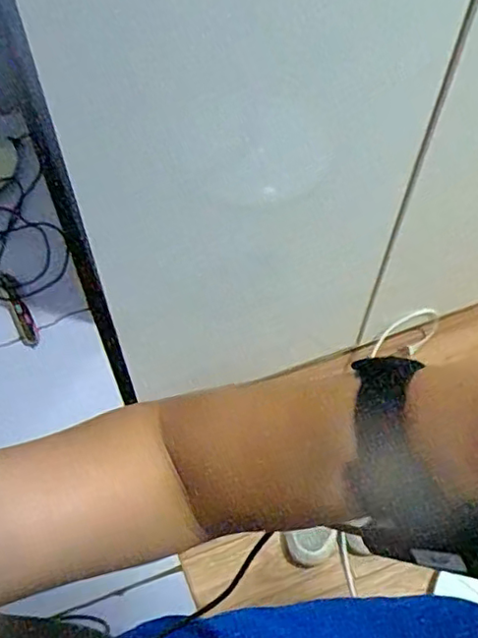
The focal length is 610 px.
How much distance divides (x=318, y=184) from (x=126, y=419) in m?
0.65

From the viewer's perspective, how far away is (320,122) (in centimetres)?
80.6

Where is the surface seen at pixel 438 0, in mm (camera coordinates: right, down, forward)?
(199, -316, 679)

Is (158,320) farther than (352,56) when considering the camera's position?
Yes

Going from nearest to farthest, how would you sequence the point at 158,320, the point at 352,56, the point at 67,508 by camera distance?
the point at 67,508, the point at 352,56, the point at 158,320

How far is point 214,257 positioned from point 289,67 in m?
0.38

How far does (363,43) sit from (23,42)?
484mm

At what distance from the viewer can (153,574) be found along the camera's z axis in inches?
26.88

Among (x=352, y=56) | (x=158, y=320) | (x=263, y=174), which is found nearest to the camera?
(x=352, y=56)

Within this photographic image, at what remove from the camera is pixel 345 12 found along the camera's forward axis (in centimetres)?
67.6

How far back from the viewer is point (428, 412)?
0.818ft

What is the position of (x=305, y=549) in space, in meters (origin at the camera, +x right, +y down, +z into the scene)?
(0.115, 0.400, 1.027)

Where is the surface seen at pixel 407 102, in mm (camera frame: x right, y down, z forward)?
(200, -254, 788)

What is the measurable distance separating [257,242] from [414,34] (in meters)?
0.38

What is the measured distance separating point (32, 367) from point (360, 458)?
28.62 inches

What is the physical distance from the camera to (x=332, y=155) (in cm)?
85.2

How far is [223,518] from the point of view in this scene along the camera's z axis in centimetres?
30.3

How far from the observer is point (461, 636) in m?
0.57

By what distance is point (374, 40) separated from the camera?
2.334ft

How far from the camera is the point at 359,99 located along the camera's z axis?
2.577 feet

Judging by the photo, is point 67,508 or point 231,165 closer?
point 67,508

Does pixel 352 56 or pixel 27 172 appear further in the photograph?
pixel 27 172

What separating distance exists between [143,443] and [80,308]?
2.035 feet
